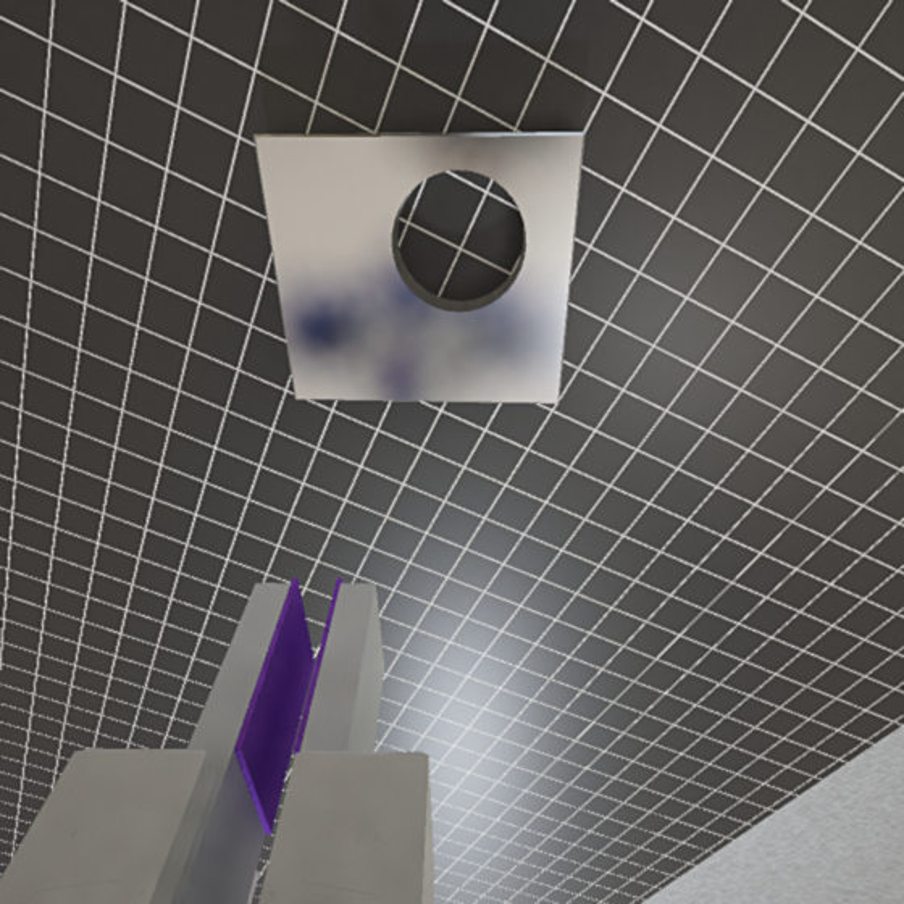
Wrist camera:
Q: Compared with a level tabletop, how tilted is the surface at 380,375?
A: About 0°
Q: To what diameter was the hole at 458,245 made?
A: About 2.9 centimeters
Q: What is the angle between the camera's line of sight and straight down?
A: About 30°
